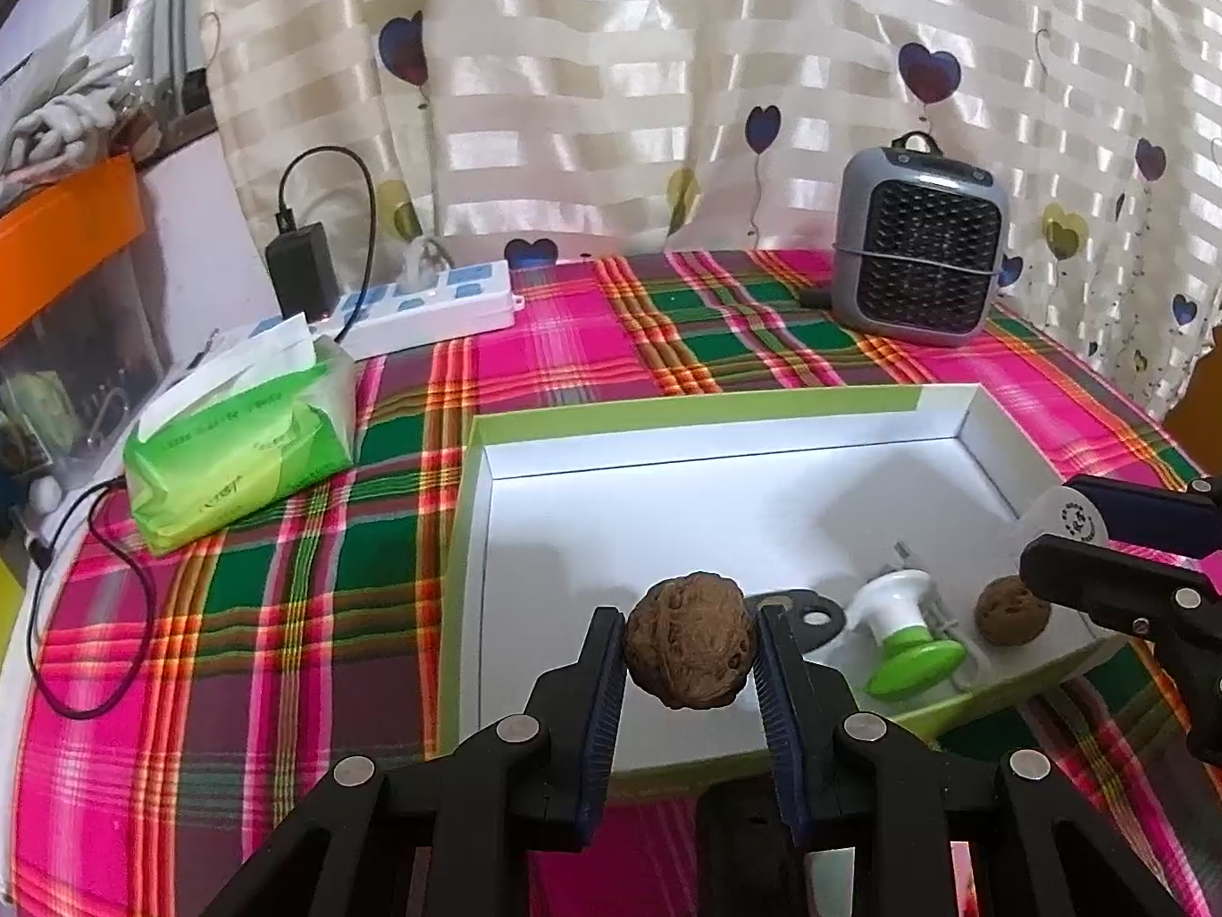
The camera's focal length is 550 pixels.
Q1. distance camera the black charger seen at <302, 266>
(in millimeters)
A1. Around 284 millimeters.

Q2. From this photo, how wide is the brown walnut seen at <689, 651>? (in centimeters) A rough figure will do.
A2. My estimate is 3 centimeters.

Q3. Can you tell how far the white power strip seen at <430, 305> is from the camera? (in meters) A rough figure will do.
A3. 0.32 meters from the camera.

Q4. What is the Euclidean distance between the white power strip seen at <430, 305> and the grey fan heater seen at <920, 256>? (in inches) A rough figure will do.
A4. They're about 13 inches apart.

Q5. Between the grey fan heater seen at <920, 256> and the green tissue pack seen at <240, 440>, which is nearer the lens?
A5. the green tissue pack

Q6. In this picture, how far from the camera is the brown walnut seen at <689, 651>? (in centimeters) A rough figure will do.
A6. Around 10 centimeters.

